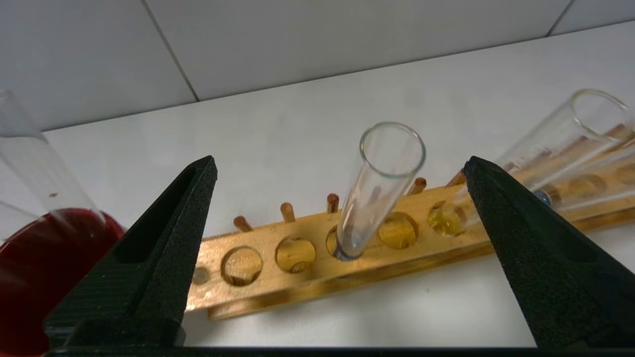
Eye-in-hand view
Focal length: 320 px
### camera to the dark red cup @ (45, 277) longer than camera to the spot at pixel (238, 183)?
nope

### Report the depth value at the spot at pixel (485, 39). I need it in cm. Number only.
34.9

### Determine whether the spot at pixel (511, 16) or the spot at pixel (270, 243) is closer to the camera.
spot at pixel (270, 243)

### What's the range from the camera to the spot at pixel (129, 39), in cm? Number only.
26.3

### how far away is the spot at pixel (120, 204) from the camera in this shot
I need it in cm. Number only.
29.2

### Determine whether the spot at pixel (581, 284) is positioned at a distance of less than 11 centimetres from the camera.
yep

### Length of the straight line joining the dark red cup @ (45, 277) and the spot at pixel (581, 284), in cm? Number only.
26.4

### What's the 3D distance the spot at pixel (270, 243) to the spot at pixel (238, 183), in cm? Number only.
13.0

